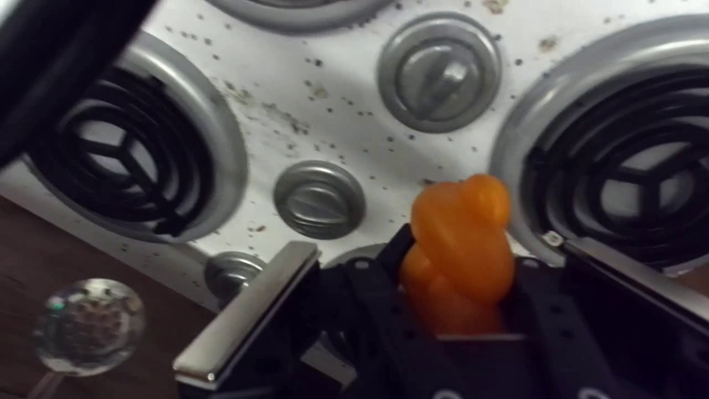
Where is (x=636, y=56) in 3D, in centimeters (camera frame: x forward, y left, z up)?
(16.2, -11.2, 5.7)

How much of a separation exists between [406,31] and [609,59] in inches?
3.29

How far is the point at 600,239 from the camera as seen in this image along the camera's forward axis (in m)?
0.205

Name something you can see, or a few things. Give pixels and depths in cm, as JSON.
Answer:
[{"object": "speckled counter", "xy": [355, 139], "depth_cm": 21.0}, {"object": "coil burner", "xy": [649, 178], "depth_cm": 18.6}, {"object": "stove knob", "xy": [320, 199], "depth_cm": 22.9}]

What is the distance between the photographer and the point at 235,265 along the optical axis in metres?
0.271

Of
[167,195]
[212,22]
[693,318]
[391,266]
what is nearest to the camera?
[693,318]

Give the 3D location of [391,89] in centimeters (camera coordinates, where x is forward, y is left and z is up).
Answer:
(18.7, -1.7, 5.1)

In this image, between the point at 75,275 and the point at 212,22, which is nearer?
the point at 212,22

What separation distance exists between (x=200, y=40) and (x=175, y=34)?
0.040ft

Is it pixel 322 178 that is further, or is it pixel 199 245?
pixel 199 245

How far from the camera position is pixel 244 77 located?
0.655ft

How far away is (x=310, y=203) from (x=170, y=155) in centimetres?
7.8

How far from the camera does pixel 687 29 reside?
15.6cm

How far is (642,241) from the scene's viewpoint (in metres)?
0.202

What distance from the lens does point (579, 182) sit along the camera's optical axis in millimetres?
191

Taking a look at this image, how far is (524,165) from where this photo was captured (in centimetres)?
19.4

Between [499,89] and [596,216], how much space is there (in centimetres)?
7.9

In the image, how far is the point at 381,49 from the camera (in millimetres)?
181
